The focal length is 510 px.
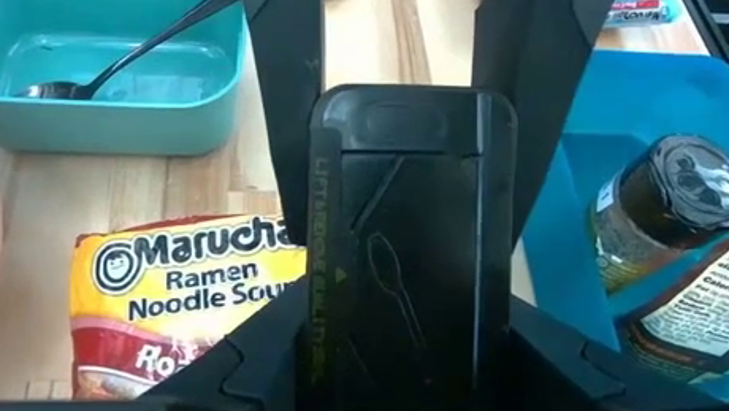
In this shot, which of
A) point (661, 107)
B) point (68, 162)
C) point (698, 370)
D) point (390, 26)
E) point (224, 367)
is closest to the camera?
point (224, 367)

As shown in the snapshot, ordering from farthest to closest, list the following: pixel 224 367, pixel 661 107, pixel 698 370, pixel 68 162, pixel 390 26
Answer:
pixel 390 26
pixel 661 107
pixel 68 162
pixel 698 370
pixel 224 367

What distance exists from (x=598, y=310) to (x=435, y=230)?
0.577ft

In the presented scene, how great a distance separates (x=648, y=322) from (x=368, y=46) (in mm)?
237

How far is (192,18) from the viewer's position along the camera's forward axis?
279 millimetres

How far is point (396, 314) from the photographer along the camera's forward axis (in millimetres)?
73

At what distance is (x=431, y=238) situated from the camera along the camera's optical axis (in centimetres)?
7.4

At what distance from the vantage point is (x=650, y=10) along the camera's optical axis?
371mm

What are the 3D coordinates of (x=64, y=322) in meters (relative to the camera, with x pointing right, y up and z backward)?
(-0.145, -0.057, -0.240)

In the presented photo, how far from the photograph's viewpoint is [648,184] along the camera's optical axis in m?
0.20

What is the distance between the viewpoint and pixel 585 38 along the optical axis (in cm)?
7.9

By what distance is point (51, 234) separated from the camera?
0.848ft

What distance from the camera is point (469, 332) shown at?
0.07 metres

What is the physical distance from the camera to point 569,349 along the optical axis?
7.2 centimetres

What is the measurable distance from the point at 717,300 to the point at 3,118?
1.059ft

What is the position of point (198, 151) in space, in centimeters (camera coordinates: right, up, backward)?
(-9.2, 3.0, -28.3)

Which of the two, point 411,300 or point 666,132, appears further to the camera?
point 666,132

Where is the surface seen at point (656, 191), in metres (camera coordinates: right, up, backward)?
(0.113, 0.005, -0.201)

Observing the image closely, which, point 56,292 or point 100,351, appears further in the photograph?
point 56,292

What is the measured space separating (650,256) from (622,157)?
0.14 m

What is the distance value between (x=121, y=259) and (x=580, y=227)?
0.655 feet

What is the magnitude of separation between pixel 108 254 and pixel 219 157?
3.97 inches

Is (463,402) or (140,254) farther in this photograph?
(140,254)
